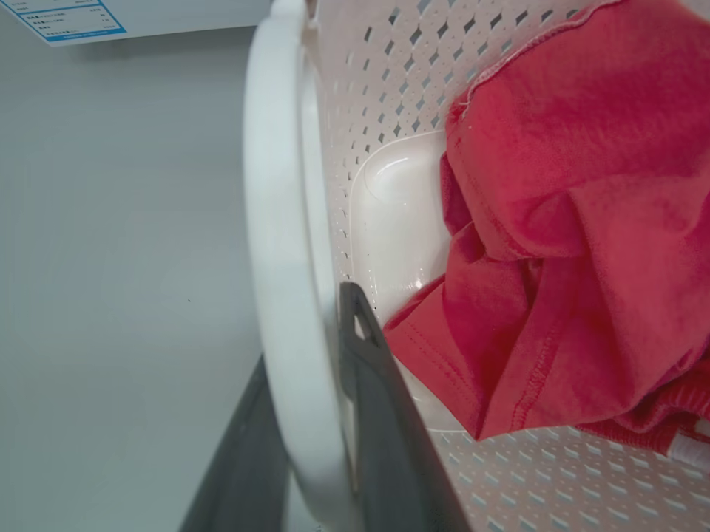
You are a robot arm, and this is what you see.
As for the surface at (603, 411) and the surface at (191, 172), the farther away is the surface at (191, 172).
Of the surface at (129, 429) and the surface at (500, 261), the one sitting further away is the surface at (129, 429).
The range from the camera to the surface at (562, 209) is 128 mm.
The distance between the lens and the surface at (138, 348) is 188 mm.
By my estimate, the surface at (164, 249) is 195 mm from the camera.
